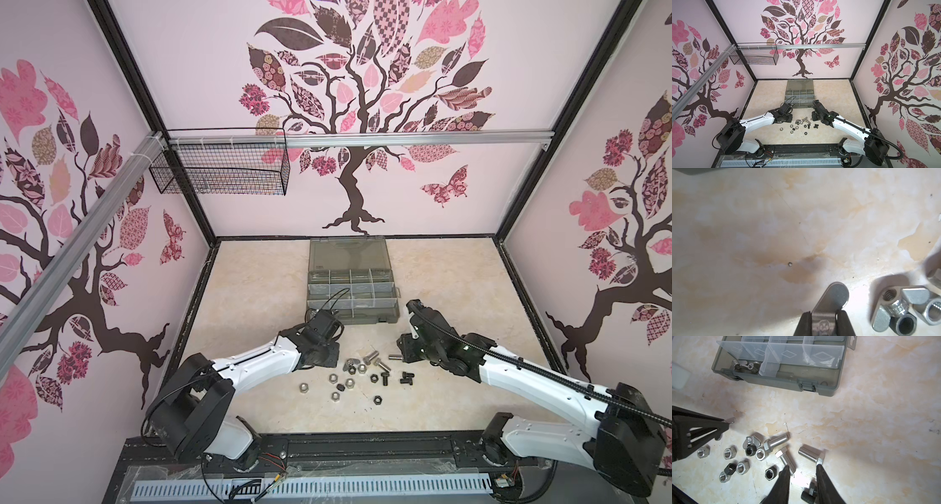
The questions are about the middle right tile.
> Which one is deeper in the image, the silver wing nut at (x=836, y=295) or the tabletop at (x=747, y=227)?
the tabletop
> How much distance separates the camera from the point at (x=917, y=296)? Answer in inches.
around 4.6 inches
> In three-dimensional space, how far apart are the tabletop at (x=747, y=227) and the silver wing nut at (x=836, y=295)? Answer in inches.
around 3.2 inches
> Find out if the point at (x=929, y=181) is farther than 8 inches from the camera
no
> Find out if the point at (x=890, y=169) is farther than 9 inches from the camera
no
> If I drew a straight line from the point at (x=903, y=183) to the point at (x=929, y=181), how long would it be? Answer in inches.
around 1.0 inches
